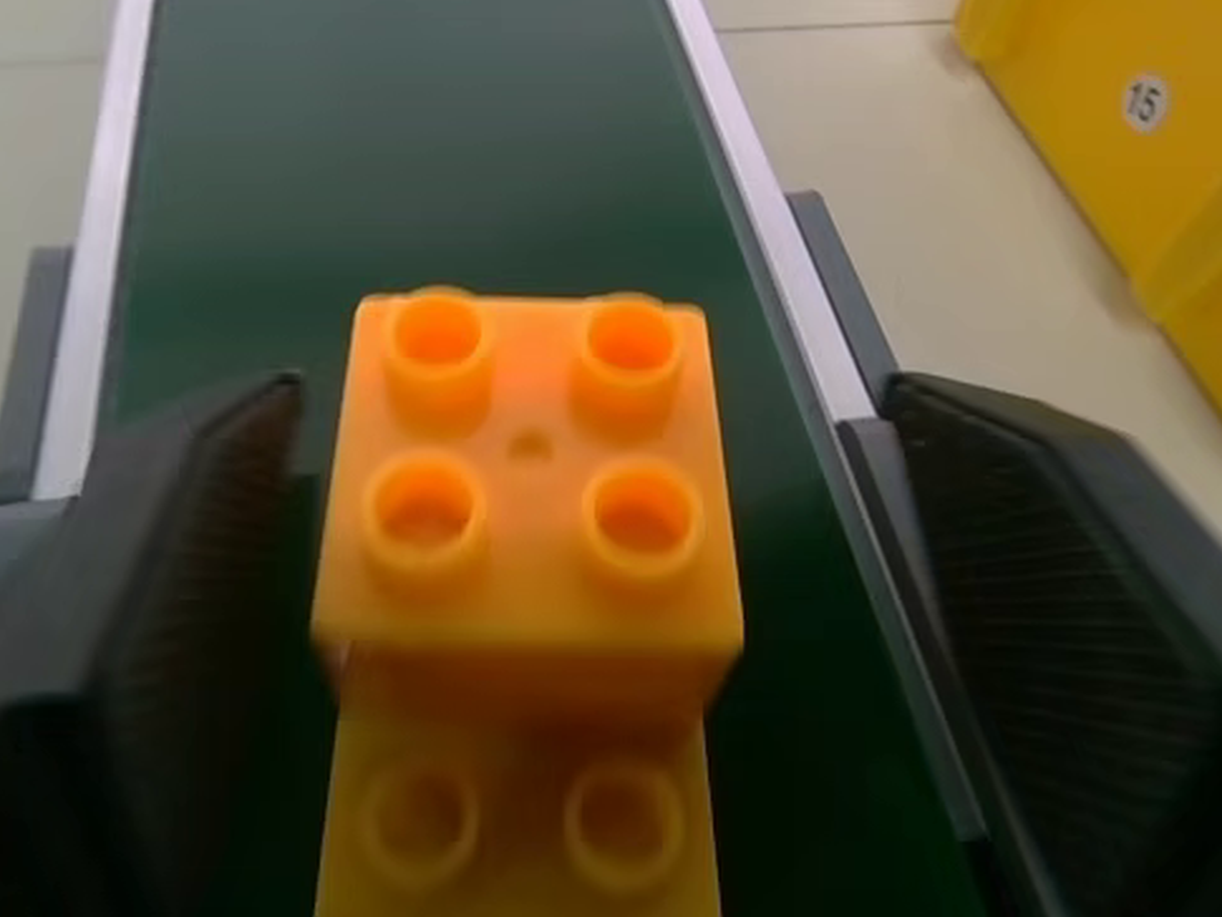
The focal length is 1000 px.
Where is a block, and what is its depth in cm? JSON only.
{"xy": [532, 555], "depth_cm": 7.5}
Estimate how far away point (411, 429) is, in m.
0.08
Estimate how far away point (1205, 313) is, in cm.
19.8
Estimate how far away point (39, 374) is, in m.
0.11
